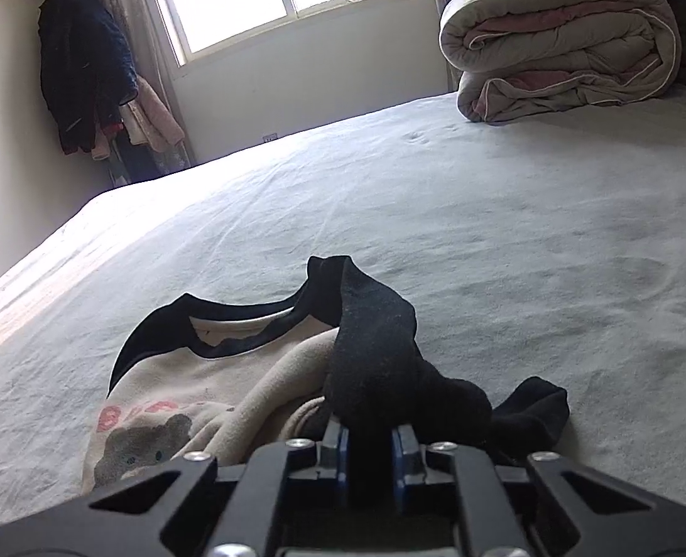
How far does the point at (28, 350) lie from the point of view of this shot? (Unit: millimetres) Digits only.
565
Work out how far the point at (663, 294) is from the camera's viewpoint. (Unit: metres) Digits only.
0.276
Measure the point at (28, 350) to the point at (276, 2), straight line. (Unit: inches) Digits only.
92.9
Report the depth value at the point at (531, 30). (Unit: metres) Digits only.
0.754
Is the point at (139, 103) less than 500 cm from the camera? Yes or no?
yes
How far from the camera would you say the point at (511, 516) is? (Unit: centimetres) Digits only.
6.1
